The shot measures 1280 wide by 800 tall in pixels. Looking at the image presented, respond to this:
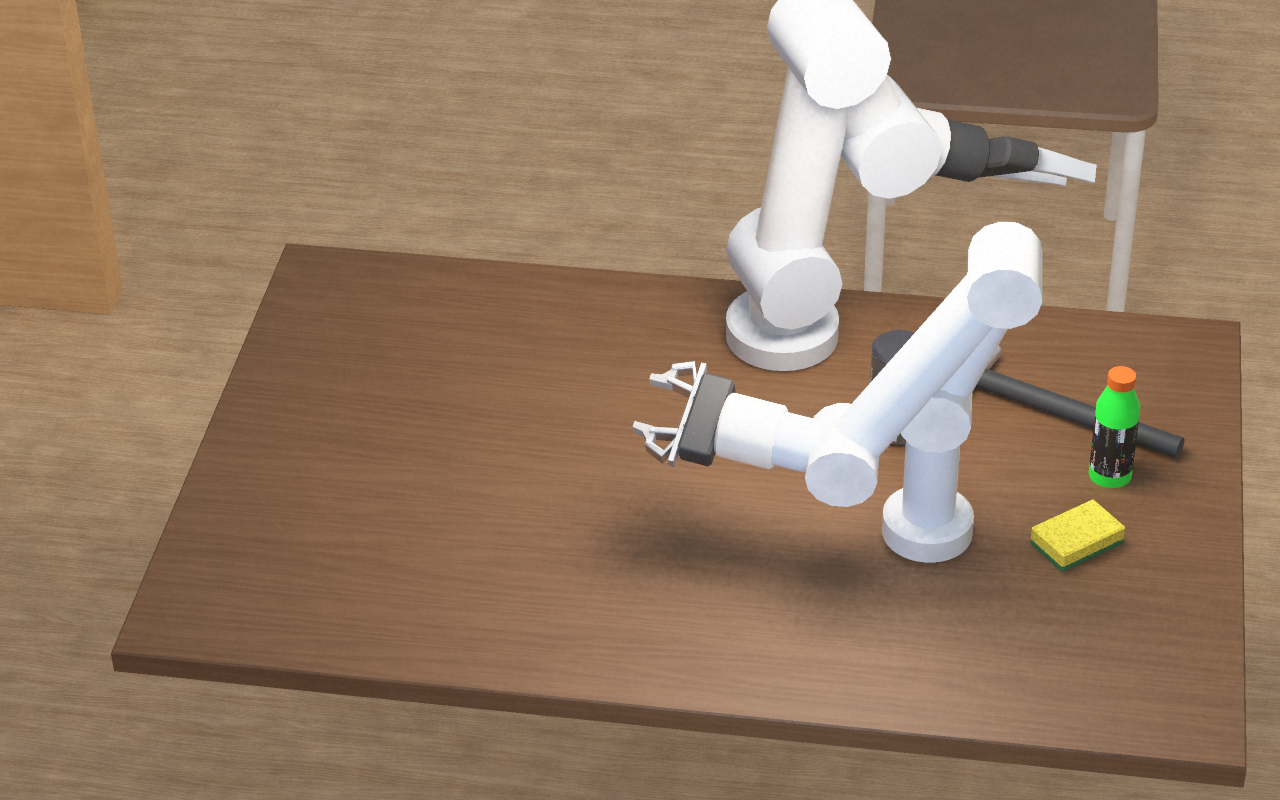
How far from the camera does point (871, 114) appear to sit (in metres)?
3.155

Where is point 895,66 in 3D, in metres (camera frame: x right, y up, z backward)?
(0.388, 0.507, -4.288)

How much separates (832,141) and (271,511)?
2.458 ft

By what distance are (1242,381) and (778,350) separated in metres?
1.371

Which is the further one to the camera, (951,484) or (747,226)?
(747,226)

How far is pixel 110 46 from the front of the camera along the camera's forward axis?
5.225 meters

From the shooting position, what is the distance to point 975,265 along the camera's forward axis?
2.836m

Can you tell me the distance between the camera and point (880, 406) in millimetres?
2912

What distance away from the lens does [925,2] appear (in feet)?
14.534

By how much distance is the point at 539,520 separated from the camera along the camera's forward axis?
3.117 meters

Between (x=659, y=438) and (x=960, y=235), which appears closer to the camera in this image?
(x=659, y=438)

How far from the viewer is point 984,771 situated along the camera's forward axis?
12.414ft

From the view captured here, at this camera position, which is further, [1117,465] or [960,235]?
[960,235]

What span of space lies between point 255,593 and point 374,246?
1.758 metres

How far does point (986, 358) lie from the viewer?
2901mm

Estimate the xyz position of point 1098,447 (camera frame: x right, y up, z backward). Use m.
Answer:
(0.507, -0.053, -3.122)

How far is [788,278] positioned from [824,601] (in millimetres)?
420
